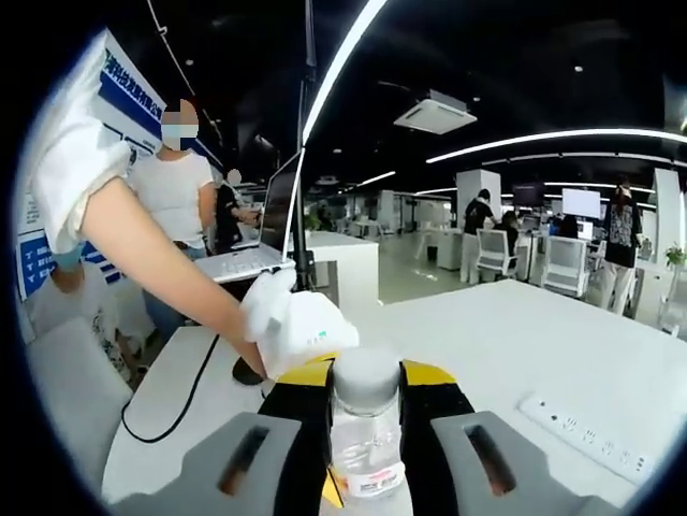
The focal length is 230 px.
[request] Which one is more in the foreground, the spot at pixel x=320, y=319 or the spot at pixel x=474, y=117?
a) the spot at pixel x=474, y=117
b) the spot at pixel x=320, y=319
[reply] b)
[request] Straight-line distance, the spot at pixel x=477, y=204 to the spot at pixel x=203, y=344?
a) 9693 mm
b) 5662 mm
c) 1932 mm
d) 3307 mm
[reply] d)
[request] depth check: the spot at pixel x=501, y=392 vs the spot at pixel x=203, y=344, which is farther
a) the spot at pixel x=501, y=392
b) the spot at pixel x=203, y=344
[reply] b)
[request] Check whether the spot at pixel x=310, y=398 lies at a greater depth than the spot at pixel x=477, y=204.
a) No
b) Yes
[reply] a)
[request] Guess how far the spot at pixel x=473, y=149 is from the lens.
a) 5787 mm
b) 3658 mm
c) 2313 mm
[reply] b)
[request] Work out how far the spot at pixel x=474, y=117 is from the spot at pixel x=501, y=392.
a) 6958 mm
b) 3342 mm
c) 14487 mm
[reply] b)
